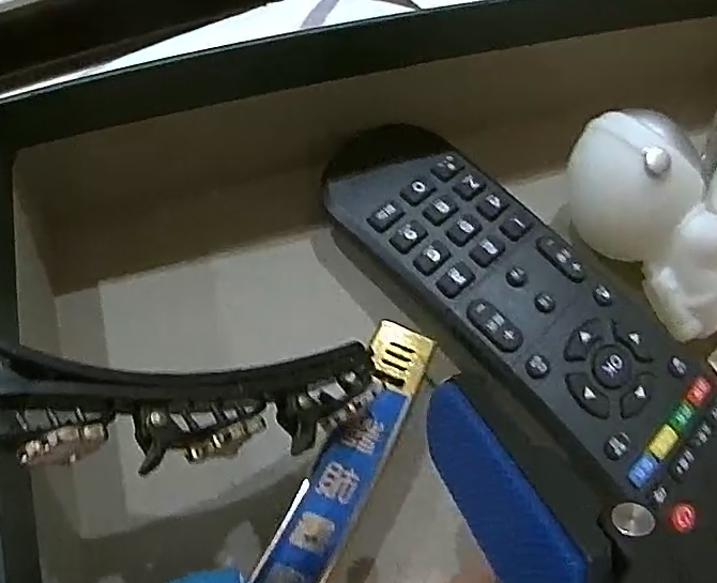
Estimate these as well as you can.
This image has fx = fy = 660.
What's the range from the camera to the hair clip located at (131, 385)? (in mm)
approximately 110 mm
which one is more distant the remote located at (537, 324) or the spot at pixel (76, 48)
the spot at pixel (76, 48)
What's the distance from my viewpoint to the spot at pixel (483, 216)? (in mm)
approximately 178 mm
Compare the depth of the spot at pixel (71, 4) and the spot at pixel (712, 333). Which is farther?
the spot at pixel (71, 4)
